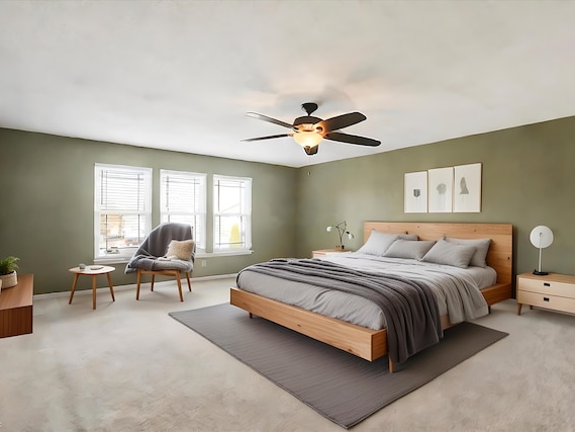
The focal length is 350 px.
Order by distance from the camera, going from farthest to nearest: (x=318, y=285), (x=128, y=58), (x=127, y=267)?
(x=127, y=267) > (x=318, y=285) > (x=128, y=58)

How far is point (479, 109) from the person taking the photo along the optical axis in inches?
145

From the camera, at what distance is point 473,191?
479 cm

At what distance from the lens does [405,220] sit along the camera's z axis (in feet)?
18.3

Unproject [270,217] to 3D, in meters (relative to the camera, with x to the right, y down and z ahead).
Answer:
(-0.35, 0.02, 7.17)

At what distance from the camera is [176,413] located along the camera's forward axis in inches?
81.5

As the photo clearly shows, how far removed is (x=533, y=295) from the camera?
3.80m

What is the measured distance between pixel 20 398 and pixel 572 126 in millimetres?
5712

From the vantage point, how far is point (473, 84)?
2.98 meters

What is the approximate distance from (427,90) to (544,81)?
93 centimetres

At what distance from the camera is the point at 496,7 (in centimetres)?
192

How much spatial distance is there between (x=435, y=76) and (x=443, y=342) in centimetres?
234

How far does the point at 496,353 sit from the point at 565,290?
135 centimetres

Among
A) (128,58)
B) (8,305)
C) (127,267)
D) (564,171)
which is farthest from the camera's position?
(127,267)

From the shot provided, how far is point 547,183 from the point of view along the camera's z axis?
163 inches

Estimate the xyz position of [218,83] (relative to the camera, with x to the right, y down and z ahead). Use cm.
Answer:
(-60, -115, 300)

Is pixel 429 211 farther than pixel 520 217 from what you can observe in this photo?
Yes

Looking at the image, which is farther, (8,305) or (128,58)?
(128,58)

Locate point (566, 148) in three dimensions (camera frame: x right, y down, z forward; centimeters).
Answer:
(326, -79, 397)

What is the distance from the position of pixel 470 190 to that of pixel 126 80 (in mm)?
4437

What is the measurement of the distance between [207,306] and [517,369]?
334 cm

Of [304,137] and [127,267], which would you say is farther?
[127,267]

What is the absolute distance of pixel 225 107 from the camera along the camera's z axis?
3634 millimetres
